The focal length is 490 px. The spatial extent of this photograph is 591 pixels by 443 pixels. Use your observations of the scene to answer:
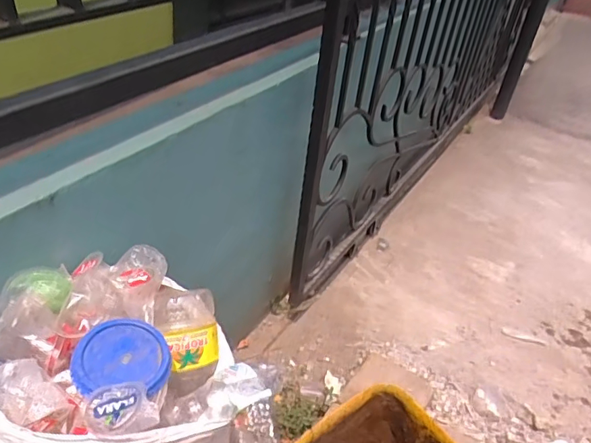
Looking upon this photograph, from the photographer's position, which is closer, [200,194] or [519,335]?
[200,194]

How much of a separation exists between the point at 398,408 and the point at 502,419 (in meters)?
0.915

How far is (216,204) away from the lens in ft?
4.377

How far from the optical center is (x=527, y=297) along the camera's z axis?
1.941 meters

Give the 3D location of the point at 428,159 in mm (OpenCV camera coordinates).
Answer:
(741, -349, 2752)

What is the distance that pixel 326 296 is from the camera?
6.085 ft

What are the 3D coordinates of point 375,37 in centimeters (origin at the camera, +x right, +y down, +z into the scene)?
(26.5, -60.9, 162.4)

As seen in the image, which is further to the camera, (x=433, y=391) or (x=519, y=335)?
(x=519, y=335)

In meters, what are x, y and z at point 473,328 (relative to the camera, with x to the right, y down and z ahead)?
(0.638, 0.384, 1.772)

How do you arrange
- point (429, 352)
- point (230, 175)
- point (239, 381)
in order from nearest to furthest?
point (239, 381)
point (230, 175)
point (429, 352)

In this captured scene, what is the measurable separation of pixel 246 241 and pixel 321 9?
689mm

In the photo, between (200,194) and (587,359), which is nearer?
(200,194)

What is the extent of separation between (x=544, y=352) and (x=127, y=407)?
5.174ft

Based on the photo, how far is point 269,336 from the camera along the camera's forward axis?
1.630 meters

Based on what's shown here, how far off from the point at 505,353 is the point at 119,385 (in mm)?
1451

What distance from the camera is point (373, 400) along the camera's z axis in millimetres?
744

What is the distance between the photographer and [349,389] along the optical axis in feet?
4.708

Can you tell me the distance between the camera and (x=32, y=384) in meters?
0.572

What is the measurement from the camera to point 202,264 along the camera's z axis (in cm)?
149.8

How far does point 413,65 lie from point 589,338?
119.6 centimetres

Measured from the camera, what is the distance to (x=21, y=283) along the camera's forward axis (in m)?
0.673

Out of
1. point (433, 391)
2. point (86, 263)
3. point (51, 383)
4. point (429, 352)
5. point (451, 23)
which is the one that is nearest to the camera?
point (51, 383)

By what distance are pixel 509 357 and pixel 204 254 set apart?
3.511 feet
